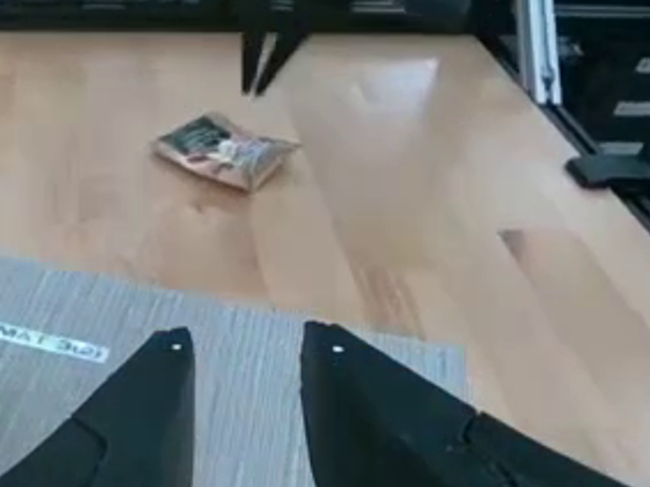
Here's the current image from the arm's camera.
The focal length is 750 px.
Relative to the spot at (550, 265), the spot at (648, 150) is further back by 341 millimetres.
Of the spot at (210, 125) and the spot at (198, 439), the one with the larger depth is the spot at (210, 125).
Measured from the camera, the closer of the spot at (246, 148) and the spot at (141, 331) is the spot at (141, 331).
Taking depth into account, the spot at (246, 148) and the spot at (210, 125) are 33 millimetres apart.
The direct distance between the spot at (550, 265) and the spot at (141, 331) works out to 226 millimetres.
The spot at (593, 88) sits 716 millimetres from the camera.
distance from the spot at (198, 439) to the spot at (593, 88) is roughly 547 millimetres
